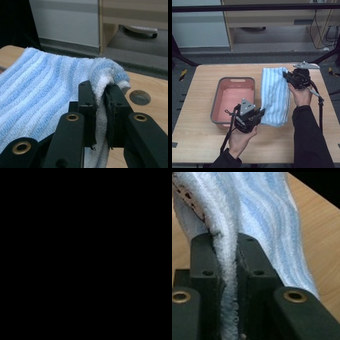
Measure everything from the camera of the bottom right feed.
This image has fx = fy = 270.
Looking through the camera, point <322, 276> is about 36.5 cm away.
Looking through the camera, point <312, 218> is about 44.0 cm away.
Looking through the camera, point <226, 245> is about 9.6 cm away.
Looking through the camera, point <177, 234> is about 33.0 cm away.
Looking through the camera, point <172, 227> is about 33.5 cm away.
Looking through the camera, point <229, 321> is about 9.4 cm away.
